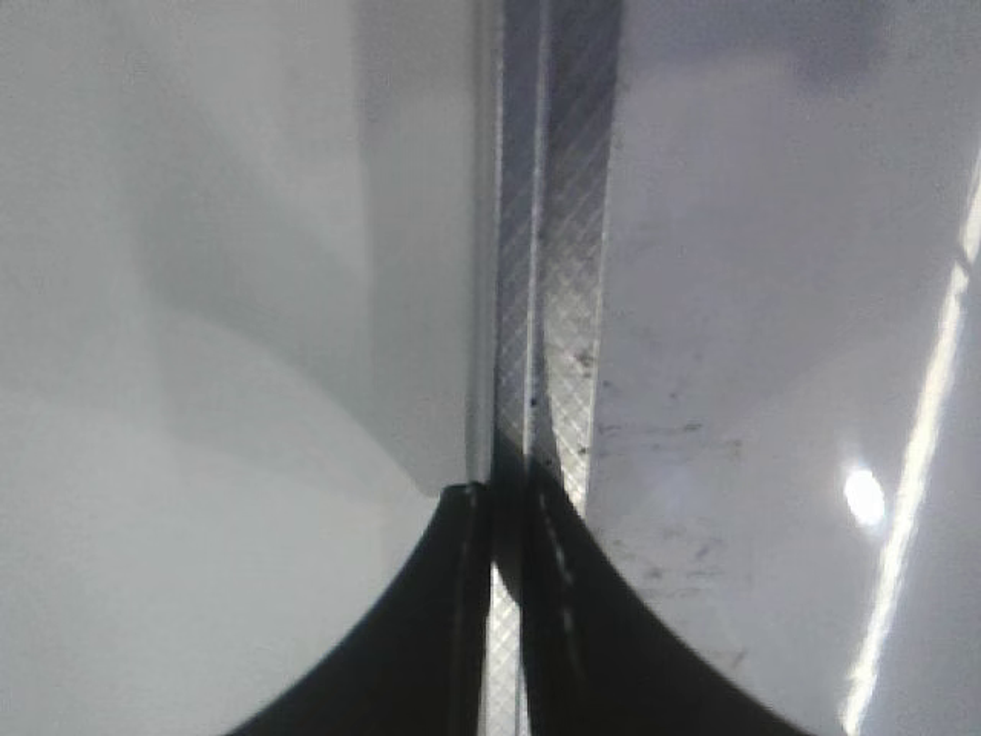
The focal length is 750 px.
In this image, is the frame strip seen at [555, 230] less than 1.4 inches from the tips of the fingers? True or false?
False
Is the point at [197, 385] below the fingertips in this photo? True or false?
False
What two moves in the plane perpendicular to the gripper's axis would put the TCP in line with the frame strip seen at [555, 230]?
0.3 inches right, 1.9 inches up
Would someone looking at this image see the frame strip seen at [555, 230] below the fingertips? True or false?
False
